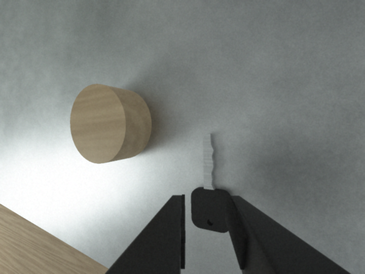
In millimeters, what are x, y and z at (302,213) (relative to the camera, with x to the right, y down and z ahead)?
(61, 39, 106)

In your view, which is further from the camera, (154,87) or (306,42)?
(154,87)

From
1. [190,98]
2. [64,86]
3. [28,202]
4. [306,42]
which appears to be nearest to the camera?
[306,42]

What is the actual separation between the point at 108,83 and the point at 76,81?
0.038 meters

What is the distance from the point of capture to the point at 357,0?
0.092 metres

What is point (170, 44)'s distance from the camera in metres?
0.136

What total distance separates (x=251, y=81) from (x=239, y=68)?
10 millimetres

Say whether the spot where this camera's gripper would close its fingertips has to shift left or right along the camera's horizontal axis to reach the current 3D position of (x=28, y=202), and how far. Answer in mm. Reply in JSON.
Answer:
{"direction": "left", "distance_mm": 176}

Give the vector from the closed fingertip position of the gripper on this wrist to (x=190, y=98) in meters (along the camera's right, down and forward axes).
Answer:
(-0.005, -0.055, 0.037)

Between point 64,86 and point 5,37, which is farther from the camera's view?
point 5,37

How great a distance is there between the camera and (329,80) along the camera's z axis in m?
0.098

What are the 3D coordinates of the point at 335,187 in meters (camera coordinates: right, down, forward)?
(0.072, 0.024, 0.099)

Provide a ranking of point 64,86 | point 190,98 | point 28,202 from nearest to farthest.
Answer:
point 190,98 → point 64,86 → point 28,202

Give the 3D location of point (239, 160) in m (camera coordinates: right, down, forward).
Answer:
(0.032, 0.013, 0.119)

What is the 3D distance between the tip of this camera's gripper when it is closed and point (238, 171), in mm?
36

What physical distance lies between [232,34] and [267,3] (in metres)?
0.021

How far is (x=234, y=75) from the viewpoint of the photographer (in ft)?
0.386

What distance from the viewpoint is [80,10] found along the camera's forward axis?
0.173 m

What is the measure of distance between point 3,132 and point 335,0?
320 mm

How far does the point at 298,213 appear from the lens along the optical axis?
0.107 metres

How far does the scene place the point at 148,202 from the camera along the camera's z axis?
0.151 meters

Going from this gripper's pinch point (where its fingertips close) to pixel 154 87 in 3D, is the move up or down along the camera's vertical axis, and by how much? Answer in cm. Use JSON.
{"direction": "up", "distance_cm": 6.5}

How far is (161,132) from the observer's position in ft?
0.467

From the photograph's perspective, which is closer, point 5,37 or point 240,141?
point 240,141

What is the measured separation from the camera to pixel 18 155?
9.09 inches

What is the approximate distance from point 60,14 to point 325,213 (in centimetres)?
24.3

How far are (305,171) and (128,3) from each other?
0.158 metres
